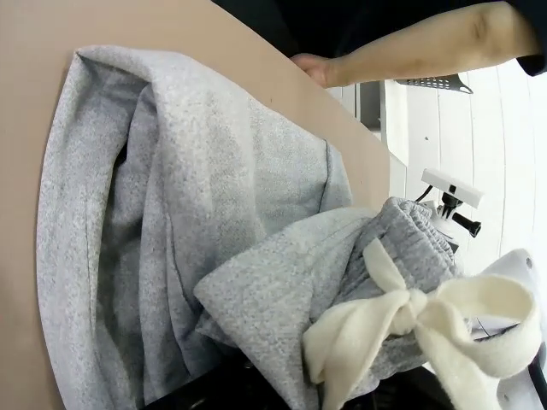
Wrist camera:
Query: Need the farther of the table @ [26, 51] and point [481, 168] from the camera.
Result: The more distant is point [481, 168].
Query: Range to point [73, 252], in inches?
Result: I'd say 3.9 inches.
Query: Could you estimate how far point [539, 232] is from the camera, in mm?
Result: The depth is 1271 millimeters.
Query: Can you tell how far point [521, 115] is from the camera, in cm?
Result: The camera is 126.0 centimeters from point [521, 115].
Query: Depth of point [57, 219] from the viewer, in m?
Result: The depth is 0.096 meters.
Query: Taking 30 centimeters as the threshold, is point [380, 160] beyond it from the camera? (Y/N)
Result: Y
